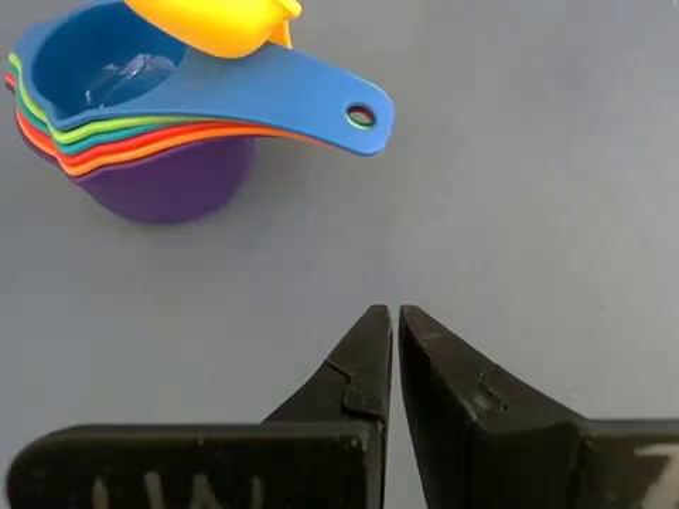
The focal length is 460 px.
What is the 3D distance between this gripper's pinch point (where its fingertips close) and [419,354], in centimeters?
2.7

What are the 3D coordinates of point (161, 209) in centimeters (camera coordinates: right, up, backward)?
(-7.3, 1.8, -19.3)

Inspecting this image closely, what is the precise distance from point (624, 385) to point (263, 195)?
16.3 cm

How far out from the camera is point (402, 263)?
0.621ft

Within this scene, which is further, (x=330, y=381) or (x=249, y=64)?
(x=249, y=64)

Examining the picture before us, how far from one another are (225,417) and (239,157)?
10.4 centimetres

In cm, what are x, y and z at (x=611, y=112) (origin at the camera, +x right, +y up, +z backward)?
(13.1, 6.8, -21.5)

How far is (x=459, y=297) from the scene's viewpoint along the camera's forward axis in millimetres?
180

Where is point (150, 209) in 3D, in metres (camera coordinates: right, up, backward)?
(-0.077, 0.018, -0.191)

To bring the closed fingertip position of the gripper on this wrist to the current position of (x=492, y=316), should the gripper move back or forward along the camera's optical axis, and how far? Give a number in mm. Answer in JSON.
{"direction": "forward", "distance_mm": 67}

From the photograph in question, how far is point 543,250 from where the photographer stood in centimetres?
18.6

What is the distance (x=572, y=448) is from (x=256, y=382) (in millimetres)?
150

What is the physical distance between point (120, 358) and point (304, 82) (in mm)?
126

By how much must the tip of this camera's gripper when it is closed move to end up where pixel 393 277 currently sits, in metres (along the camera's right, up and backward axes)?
(0.007, 0.009, -0.078)

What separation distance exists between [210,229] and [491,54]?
170 millimetres

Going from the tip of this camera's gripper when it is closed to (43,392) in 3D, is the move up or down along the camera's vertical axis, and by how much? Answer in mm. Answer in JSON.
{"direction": "down", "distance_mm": 34}

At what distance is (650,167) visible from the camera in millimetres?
199

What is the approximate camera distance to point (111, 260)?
0.203m

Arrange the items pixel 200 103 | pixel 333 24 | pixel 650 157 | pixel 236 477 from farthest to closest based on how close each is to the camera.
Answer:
pixel 333 24 → pixel 650 157 → pixel 200 103 → pixel 236 477

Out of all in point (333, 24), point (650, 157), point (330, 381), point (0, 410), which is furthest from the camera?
point (333, 24)

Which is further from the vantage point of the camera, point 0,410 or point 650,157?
point 650,157

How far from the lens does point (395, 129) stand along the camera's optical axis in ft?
0.728

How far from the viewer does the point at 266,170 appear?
217 mm

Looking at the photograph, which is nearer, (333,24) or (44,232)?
(44,232)

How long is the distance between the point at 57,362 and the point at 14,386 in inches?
0.67

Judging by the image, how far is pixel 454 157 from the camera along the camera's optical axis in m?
0.211

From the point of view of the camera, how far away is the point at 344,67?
0.802 feet
